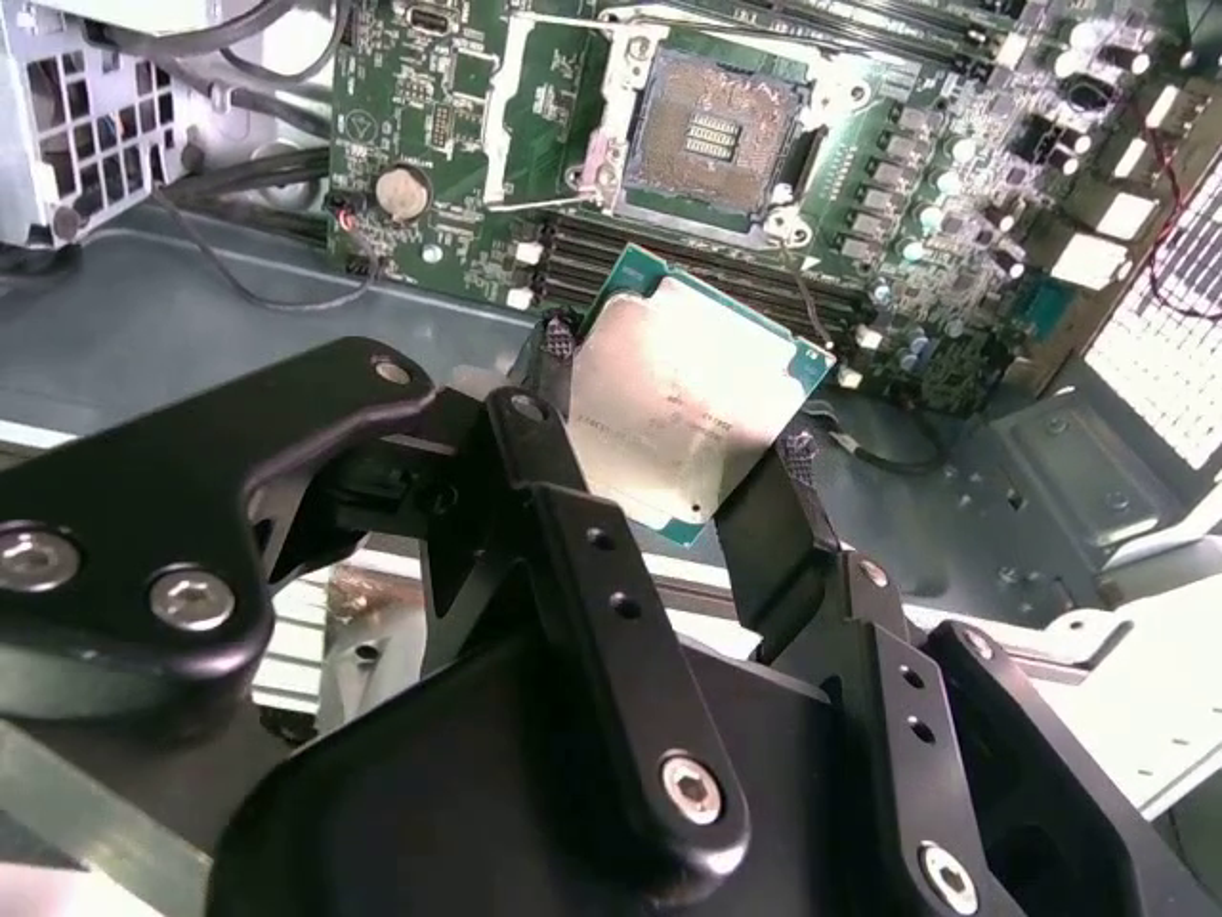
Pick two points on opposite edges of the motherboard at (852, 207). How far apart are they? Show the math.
Real span ≈ 30.5 cm
Edge pixels: (346, 207), (1156, 207)
Span in pixels = 1156 − 346 = 810 px
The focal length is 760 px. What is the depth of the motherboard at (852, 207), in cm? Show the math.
Depth = focal length × real span ÷ span in pixels = 760 × 30.5 ÷ 810 = 28.6 cm
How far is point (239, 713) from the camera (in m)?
0.07
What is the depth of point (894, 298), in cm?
32.4
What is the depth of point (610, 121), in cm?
27.8
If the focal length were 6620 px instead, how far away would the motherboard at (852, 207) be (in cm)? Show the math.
Depth = focal length × real span ÷ span in pixels = 6620 × 30.5 ÷ 810 = 249.3 cm
